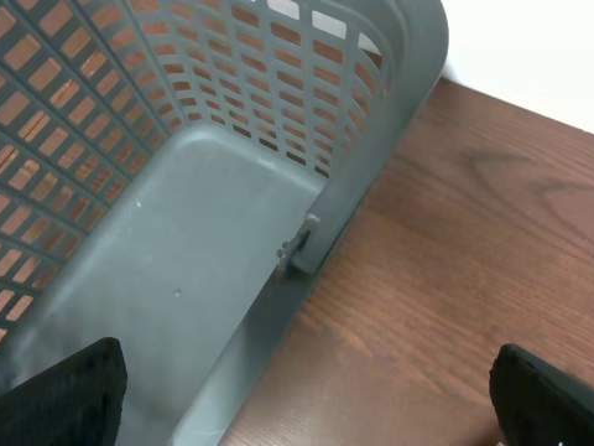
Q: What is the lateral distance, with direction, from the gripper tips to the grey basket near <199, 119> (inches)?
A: left by 5.1 inches
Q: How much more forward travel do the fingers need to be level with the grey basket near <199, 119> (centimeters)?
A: 38.9 centimeters
